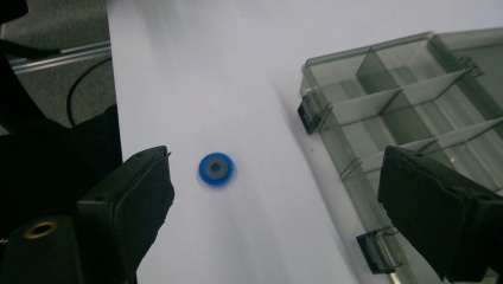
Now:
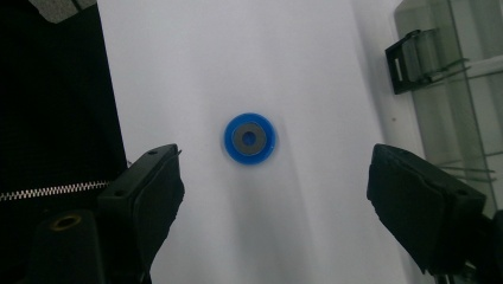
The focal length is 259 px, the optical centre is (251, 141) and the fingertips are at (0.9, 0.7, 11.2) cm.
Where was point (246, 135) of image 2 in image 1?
[213, 165]
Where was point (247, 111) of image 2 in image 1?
[214, 153]
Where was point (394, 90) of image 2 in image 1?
[307, 133]
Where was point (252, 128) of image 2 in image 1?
[218, 160]
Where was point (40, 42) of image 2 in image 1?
[60, 136]
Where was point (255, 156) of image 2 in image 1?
[220, 180]
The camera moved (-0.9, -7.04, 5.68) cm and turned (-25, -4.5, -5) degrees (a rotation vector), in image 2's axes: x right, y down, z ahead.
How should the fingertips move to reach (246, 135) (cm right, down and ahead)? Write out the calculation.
Match in image 1: (213, 165)
Lens distortion: small
Without the rotation = (213, 165) rotated by (25, 4.5, 5) degrees = (235, 46)
Shift in y = 46 - 135 = -89 px
Pixels from centre = 46 - 141 = -95 px
Depth = (focal length * move down - pixels from centre * move ahead) / shift = (259 * (-7.04) - (-95) * 5.68) / (-89) = (-1823.36 - (-539.6)) / (-89) = -1283.76 / (-89) = 14.4 cm
Right of the camera = (x - centre x) * depth / focal length = (246 - 251) * 14.4 / 259 = -0.3 cm
Down from the camera = (y - centre y) * depth / focal length = (135 - 141) * 14.4 / 259 = -0.3 cm
Offset = (right, down, depth) - fingertips = (-0.3, -0.3, 14.4) - (0.9, 0.7, 11.2) = (-1.2, -1.0, 3.2) cm
Would the fingertips close on that exact spot? no
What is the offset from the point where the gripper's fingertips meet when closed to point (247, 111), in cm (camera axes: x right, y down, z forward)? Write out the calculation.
Match in image 1: (214, 153)
Lens distortion: small
Without the rotation = (214, 153) rotated by (25, 4.5, 5) degrees = (237, 32)
Shift in y = 32 - 111 = -79 px
Pixels from centre = 32 - 141 = -109 px
Depth = (focal length * move down - pixels from centre * move ahead) / shift = (259 * (-7.04) - (-109) * 5.68) / (-79) = (-1823.36 - (-619.12)) / (-79) = -1204.24 / (-79) = 15.2 cm
Right of the camera = (x - centre x) * depth / focal length = (247 - 251) * 15.2 / 259 = -0.2 cm
Down from the camera = (y - centre y) * depth / focal length = (111 - 141) * 15.2 / 259 = -1.8 cm
Offset = (right, down, depth) - fingertips = (-0.2, -1.8, 15.2) - (0.9, 0.7, 11.2) = (-1.1, -2.5, 4.0) cm
Would the fingertips close on that exact spot? no
